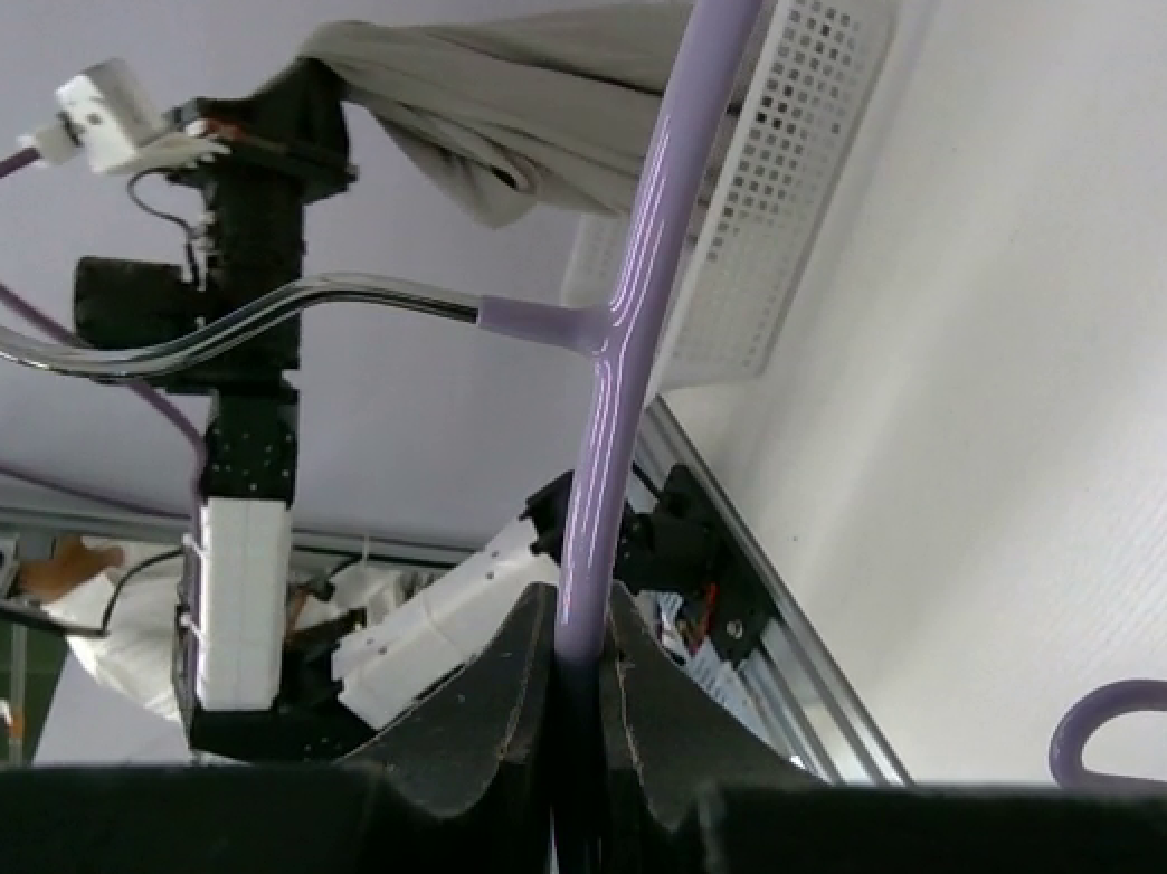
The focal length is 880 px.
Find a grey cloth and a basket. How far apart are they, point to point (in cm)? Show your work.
Grey cloth: at (522, 112), depth ≈ 57.4 cm
Basket: at (826, 34), depth ≈ 55.8 cm
Offset across the image ≈ 20.1 cm
Depth offset = 57.4 - 55.8 = 1.6 cm
Straight-line distance = sqrt(offset across the image^2 + depth offset^2) = sqrt(20.1^2 + 1.6^2) = 20.2 cm
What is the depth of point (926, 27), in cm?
56.2
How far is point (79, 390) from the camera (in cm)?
83.1
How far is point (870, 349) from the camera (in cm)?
57.4
